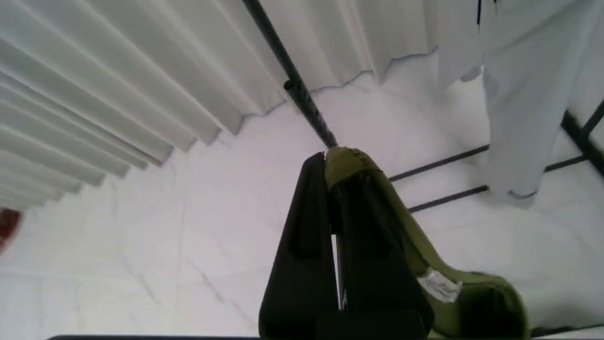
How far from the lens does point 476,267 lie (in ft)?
3.216

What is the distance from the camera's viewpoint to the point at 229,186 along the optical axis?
156.2 centimetres

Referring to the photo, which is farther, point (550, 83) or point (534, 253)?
point (534, 253)

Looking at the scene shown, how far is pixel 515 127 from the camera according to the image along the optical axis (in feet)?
2.125

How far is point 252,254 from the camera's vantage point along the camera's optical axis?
4.418 ft

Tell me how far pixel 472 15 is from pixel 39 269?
2.532m

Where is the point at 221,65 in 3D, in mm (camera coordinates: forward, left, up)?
(1345, 349, 465)

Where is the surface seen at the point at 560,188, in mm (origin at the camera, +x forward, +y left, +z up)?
(990, -852, -57)

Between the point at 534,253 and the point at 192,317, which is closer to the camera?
the point at 534,253

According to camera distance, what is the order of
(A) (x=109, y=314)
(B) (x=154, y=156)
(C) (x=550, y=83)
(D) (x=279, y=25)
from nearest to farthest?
(C) (x=550, y=83), (D) (x=279, y=25), (A) (x=109, y=314), (B) (x=154, y=156)

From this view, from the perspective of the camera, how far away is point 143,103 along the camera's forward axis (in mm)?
1454

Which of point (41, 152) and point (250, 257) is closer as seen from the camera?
point (250, 257)

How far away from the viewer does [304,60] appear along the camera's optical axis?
1.420 m

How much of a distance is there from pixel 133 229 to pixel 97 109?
683 millimetres

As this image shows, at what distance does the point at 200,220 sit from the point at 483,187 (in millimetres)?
1261

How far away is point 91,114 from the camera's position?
144.6 centimetres

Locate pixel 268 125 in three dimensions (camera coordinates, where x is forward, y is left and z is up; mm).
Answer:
(1644, 171, 246)

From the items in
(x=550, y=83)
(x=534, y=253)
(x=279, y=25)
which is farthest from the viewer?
(x=279, y=25)

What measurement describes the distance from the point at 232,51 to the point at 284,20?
25.4 centimetres

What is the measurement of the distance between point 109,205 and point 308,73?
1.462 m

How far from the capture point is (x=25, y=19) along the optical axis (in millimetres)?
1034

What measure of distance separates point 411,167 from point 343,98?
0.506 meters

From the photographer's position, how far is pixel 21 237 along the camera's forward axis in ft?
6.994
